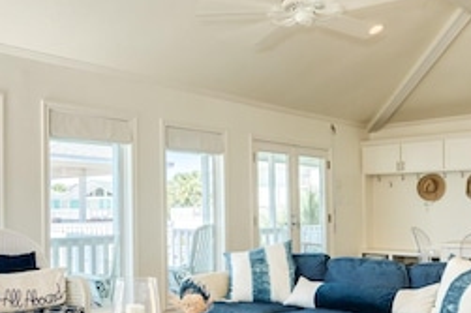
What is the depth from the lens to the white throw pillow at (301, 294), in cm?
391.6
